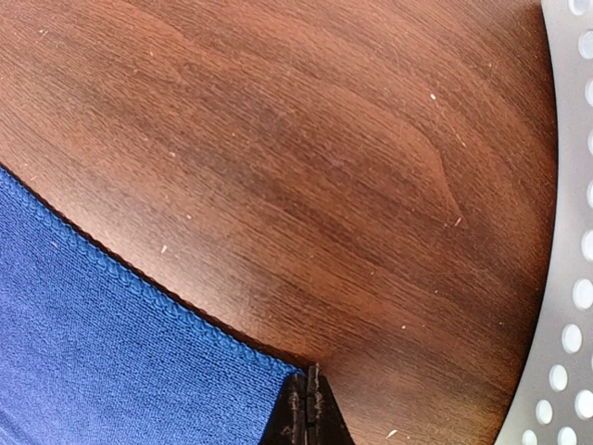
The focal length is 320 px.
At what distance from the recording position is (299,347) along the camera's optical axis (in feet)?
0.303

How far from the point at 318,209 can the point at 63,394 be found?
0.136m

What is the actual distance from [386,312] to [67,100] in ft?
0.411

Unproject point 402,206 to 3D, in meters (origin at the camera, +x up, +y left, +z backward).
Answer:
(0.004, -0.029, -0.085)

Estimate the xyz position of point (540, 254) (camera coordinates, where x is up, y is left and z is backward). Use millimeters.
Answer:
(-12, -84, -88)

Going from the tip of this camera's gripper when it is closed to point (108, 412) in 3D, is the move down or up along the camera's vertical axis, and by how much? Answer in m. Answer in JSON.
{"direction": "down", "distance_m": 0.025}

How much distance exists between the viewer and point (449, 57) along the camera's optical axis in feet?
0.258

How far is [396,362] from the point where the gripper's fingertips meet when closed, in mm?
31

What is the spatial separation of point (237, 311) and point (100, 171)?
2.41 inches

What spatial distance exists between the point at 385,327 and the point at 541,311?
2.33 inches

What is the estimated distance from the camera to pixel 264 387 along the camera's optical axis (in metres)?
0.094

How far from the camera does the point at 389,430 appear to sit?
0.099 m

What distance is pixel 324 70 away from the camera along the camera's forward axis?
8.0cm

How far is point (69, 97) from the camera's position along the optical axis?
80 mm

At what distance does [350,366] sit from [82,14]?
0.152 meters

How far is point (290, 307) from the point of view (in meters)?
0.090

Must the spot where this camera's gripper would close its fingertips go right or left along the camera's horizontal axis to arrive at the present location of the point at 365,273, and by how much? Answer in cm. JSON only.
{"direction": "right", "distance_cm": 1.7}

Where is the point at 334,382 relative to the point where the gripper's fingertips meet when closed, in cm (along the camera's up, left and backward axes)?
(0.1, -1.0, -0.3)

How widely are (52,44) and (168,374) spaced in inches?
4.94

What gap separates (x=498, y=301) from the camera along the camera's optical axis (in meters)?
0.090

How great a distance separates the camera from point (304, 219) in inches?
3.39

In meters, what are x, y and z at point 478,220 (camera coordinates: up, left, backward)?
(0.000, -0.054, -0.086)
